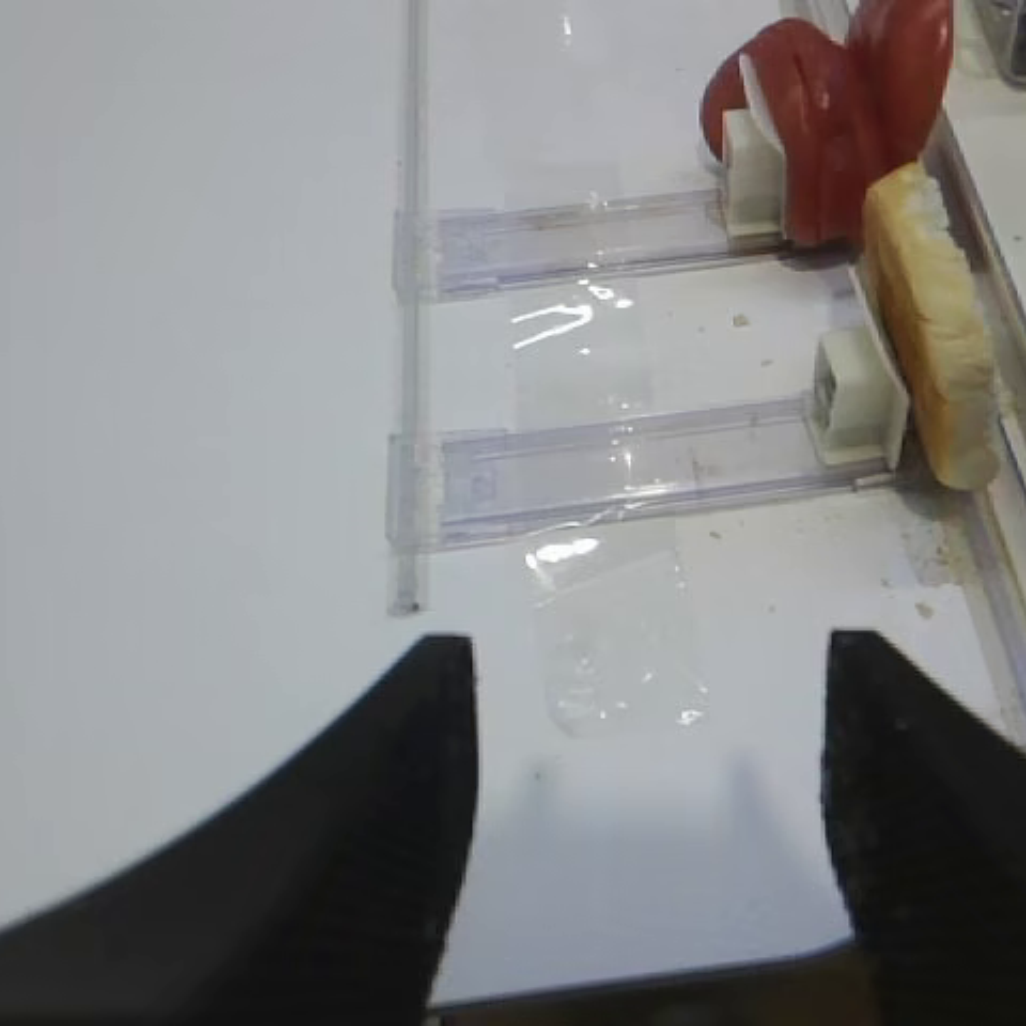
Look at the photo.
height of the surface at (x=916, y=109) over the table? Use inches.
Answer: 2 in
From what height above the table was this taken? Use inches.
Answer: 11 in
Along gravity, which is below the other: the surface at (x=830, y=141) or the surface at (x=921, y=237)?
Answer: The surface at (x=830, y=141)
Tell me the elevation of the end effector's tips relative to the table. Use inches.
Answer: 6 in
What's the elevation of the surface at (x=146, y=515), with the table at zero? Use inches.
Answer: 0 in
